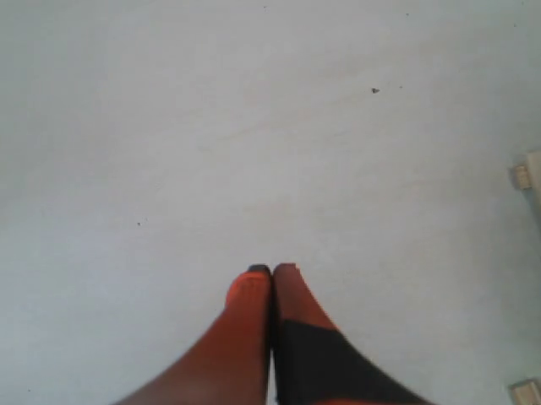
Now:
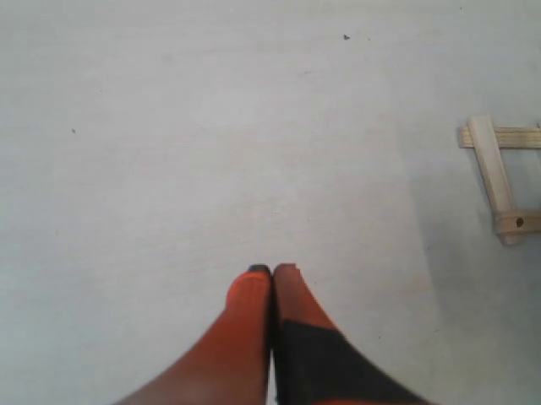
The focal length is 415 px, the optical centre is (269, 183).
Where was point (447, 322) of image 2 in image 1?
[501, 380]
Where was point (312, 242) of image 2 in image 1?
[346, 304]
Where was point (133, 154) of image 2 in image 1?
[182, 238]
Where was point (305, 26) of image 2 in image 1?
[330, 90]
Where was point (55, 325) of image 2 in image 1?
[134, 382]
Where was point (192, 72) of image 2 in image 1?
[226, 157]
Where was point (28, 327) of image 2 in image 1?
[115, 384]
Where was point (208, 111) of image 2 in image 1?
[242, 190]
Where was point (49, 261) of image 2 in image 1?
[126, 332]
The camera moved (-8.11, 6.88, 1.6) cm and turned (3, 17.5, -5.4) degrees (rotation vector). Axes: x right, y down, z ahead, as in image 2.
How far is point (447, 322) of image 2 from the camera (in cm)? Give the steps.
In image 1: (501, 380)
Lens distortion: small
Without the rotation = (501, 380) rotated by (-3, -17.5, 5.4) degrees = (341, 399)
Shift in x = 341 − 447 = -106 px
Pixels from centre = 341 − 269 = 72 px
Depth = (focal length × move right − pixels from centre × move ahead) ÷ shift = (415 × (-8.11) − 72 × 1.6) ÷ (-106) = (-3365.65 − 115.2) ÷ (-106) = -3480.85 ÷ (-106) = 32.8 cm
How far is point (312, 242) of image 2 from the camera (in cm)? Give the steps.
In image 1: (346, 304)
Lens distortion: small
Without the rotation = (346, 304) rotated by (-3, -17.5, 5.4) degrees = (206, 328)
Shift in x = 206 − 312 = -106 px
Pixels from centre = 206 − 269 = -63 px
Depth = (focal length × move right − pixels from centre × move ahead) ÷ shift = (415 × (-8.11) − (-63) × 1.6) ÷ (-106) = (-3365.65 − (-100.8)) ÷ (-106) = -3264.85 ÷ (-106) = 30.8 cm
